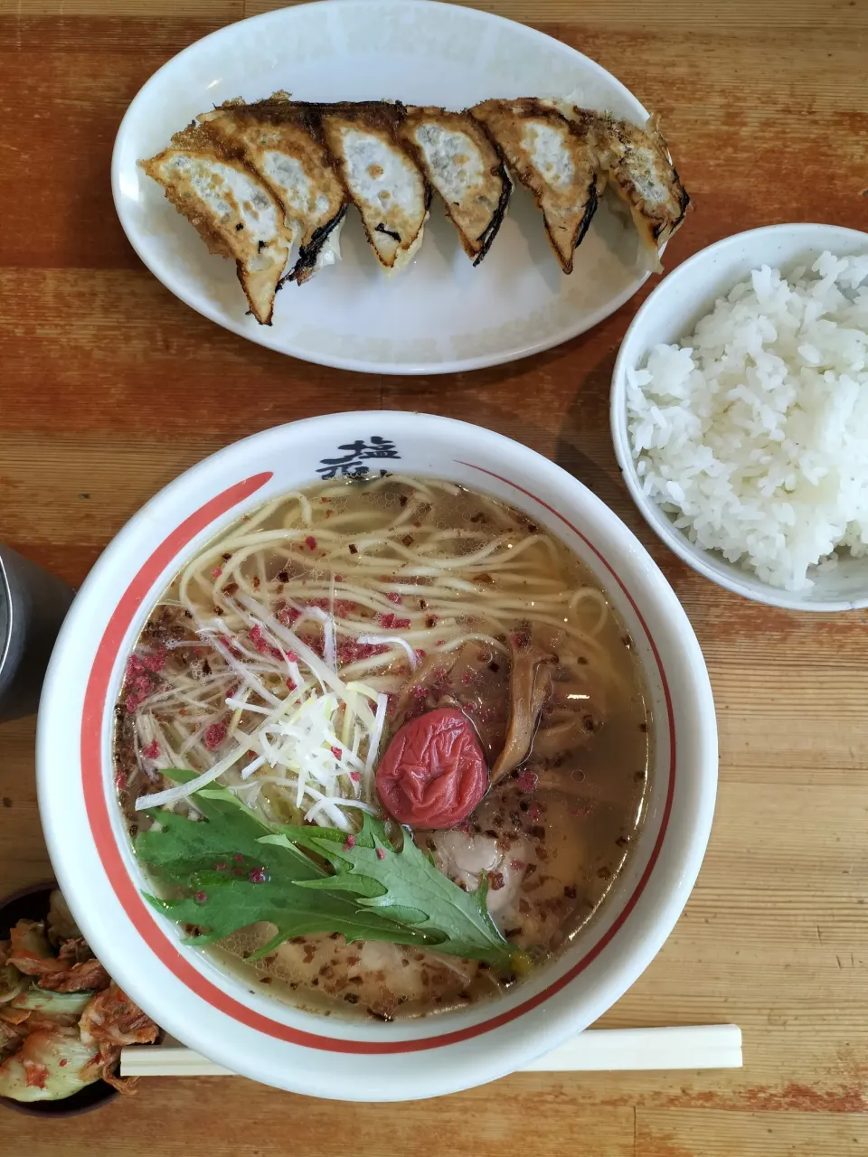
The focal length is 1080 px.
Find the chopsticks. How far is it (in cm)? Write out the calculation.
Location: (556, 1061)
Endpoints: (120, 1066), (740, 1048)
Size in pixels = sqrt((740 - 120)^2 + (1066 - 1048)^2) = 620 px
Real size ≈ 21.3 cm
Distance from the camera = focal length * real size / size in pixels = 1080 * 21.3 / 620 = 37.1 cm
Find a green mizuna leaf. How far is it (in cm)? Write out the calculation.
Location: (301, 888)
Endpoints: (135, 843), (509, 947)
Size in pixels = sqrt((509 - 135)^2 + (947 - 843)^2) = 388 px
Real size ≈ 11.9 cm
Distance from the camera = focal length * real size / size in pixels = 1080 * 11.9 / 388 = 33.1 cm
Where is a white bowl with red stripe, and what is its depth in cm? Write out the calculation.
Location: (222, 994)
Endpoints: (194, 466), (523, 1063)
Size in pixels = sqrt((523 - 194)^2 + (1063 - 466)^2) = 682 px
Real size ≈ 20.0 cm
Distance from the camera = focal length * real size / size in pixels = 1080 * 20.0 / 682 = 31.7 cm
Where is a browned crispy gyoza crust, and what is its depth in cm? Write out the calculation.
Location: (227, 213)
Endpoints: (174, 136), (273, 310)
Size in pixels = sqrt((273 - 174)^2 + (310 - 136)^2) = 200 px
Real size ≈ 6.9 cm
Distance from the camera = focal length * real size / size in pixels = 1080 * 6.9 / 200 = 37.3 cm
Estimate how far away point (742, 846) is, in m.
0.39
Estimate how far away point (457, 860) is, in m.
0.35
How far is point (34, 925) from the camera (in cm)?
37.1
